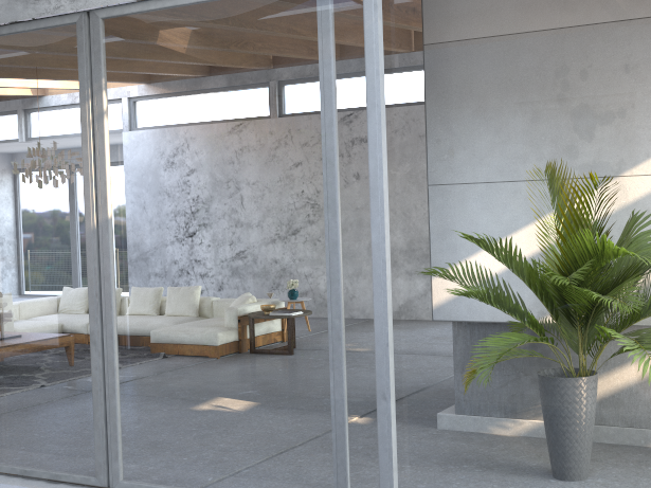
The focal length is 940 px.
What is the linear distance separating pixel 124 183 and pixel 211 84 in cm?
80

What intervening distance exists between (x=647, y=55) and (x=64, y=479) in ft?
13.2

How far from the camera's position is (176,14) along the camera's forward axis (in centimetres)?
507

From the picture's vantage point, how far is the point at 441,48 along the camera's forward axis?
14.4 ft

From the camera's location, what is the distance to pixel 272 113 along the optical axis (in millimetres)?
4791

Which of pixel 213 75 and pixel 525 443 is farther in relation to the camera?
pixel 213 75

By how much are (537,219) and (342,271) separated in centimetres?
100

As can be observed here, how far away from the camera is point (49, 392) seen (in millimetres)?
5679

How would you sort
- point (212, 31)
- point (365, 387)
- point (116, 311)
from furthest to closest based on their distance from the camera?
1. point (116, 311)
2. point (212, 31)
3. point (365, 387)

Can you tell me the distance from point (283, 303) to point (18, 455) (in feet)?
7.16

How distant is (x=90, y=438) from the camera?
5529mm

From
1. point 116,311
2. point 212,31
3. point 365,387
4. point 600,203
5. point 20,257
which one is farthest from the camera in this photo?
point 20,257

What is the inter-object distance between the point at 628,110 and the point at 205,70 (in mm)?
2208

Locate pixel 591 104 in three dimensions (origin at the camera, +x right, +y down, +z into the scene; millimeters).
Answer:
(1163, -612, 4054)

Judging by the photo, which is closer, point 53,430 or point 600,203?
point 600,203

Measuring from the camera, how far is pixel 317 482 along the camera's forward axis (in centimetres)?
476

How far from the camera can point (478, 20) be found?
169 inches

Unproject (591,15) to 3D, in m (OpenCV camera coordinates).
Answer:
(1.16, -1.00, 4.04)

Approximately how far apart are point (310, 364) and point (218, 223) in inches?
35.5

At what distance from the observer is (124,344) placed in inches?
211

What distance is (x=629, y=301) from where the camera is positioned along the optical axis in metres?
4.01

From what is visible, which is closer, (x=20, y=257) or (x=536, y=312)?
(x=536, y=312)

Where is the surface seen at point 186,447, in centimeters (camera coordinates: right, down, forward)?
(-75, 111, 517)
